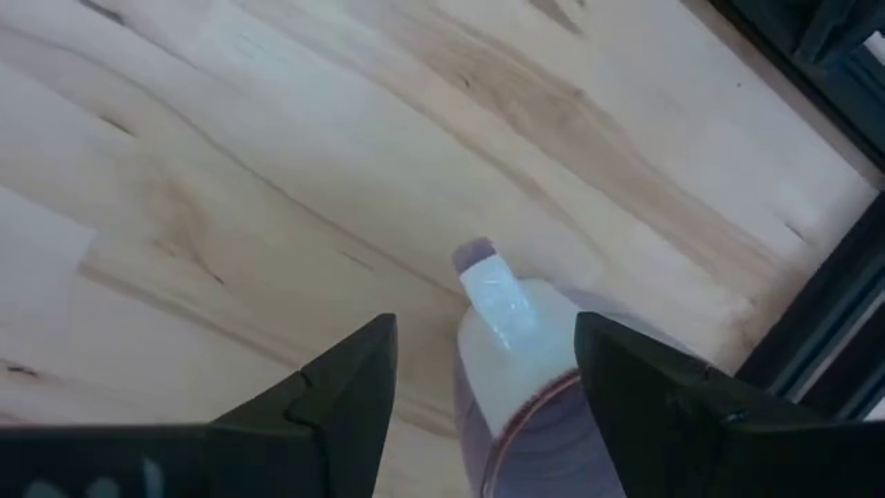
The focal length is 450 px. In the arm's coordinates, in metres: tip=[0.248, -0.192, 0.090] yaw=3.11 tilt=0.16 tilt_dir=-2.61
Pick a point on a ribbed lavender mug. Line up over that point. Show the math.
Ribbed lavender mug: pixel (535, 381)
Going straight down, the gripper lands at: (437, 230)
Offset right in the image ≈ 0.017 m
Offset up in the image ≈ -0.020 m
Image right, in the arm's axes = (cos(yaw), sin(yaw)) = (cos(3.11), sin(3.11)) = (-1.000, 0.032)
Image up, in the arm's axes = (-sin(yaw), cos(yaw)) = (-0.032, -1.000)
Move = offset right · image right + offset up · image up = 0.017 · (-1.000, 0.032) + (-0.020) · (-0.032, -1.000) = (-0.016, 0.021) m
Target = tip + move = (0.248, -0.192) + (-0.016, 0.021) = (0.232, -0.171) m
Length of the move = √((-0.016)² + 0.021²) = 0.026 m
Lined up before moving (within 0.02 m)? 0.026 ≥ 0.02, so no
